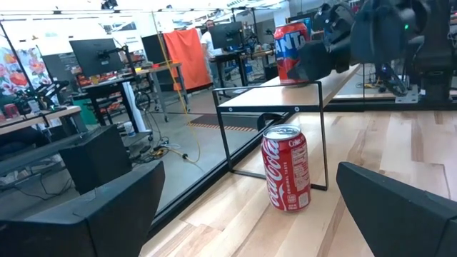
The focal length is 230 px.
Question: Any idea how wide the red cola can is? In m, please. Roughly is fine. Answer in JSON.
Answer: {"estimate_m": 0.06}

Question: which one is more distant the shelf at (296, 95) or the red cola can
Answer in JSON.
Answer: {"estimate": "shelf"}

Question: How far is the shelf from the red cola can at (287, 176)? In m, please. Roughly is fine. Answer in JSON.
Answer: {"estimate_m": 0.15}

Question: Need to know how long the red cola can is before moving on. In m, please. Roughly is fine. Answer in JSON.
Answer: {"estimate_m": 0.13}

